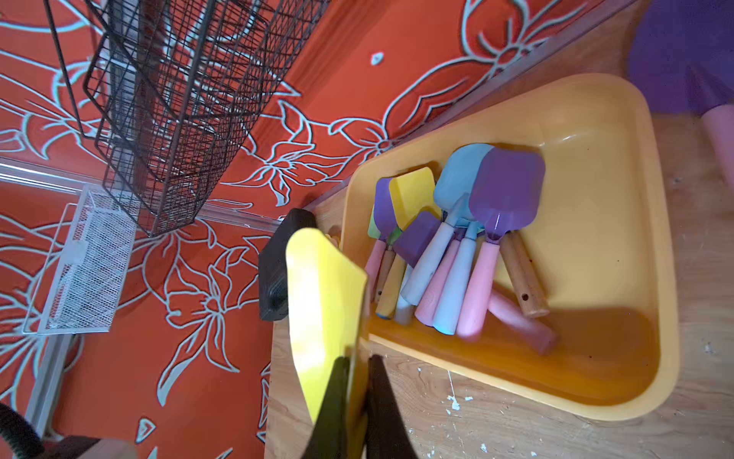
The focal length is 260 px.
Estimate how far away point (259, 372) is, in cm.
72.9
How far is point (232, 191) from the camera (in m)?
0.69
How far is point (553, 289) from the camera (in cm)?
25.7
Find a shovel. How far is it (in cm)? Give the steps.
Pixel: (505, 192)
Edge pixels: (471, 339), (516, 151)
Apparent size = √((516 − 471)² + (339 − 151)²) = 193 px
True size ≈ 19.6 cm
Depth = focal length × true size ÷ apparent size = 260 × 19.6 ÷ 193 = 26.4 cm
